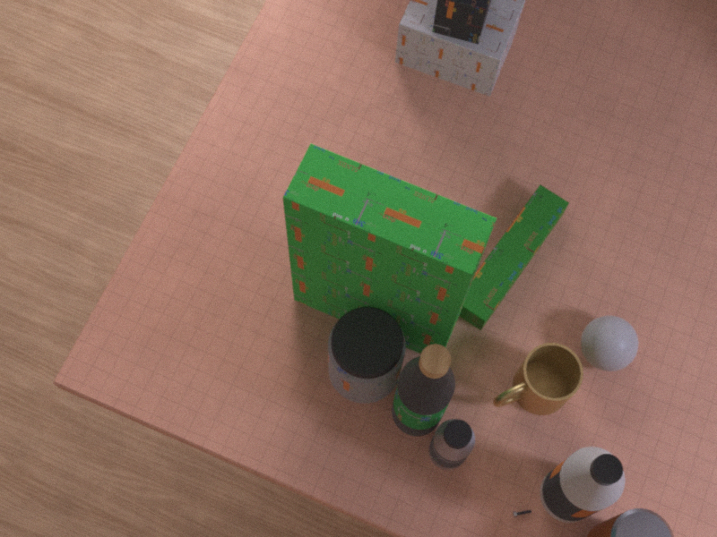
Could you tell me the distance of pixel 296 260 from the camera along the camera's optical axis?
1081 millimetres

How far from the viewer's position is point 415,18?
1262 millimetres

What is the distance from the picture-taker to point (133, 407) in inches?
45.79

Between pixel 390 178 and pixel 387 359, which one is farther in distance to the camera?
pixel 387 359

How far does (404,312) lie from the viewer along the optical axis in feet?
3.558

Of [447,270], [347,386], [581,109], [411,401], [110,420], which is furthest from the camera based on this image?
[110,420]

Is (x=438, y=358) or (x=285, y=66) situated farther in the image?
(x=285, y=66)

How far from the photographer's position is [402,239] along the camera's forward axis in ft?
3.026

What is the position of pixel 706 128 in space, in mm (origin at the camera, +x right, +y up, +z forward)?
(467, 188, 1317)

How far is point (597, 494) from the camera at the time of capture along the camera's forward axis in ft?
3.266

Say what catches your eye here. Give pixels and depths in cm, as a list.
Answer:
- jar [366,354]: 106.7 cm
- bottle [583,484]: 99.8 cm

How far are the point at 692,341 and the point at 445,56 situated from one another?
0.477 metres

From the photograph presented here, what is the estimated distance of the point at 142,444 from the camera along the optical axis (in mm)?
1835

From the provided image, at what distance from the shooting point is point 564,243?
125.2 centimetres

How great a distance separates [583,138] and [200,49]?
1.100 m

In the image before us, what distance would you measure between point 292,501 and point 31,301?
2.125 feet

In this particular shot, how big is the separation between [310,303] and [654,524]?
0.465 meters

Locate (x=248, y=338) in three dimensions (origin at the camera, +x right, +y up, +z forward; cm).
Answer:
(-13.4, -8.6, 119.7)
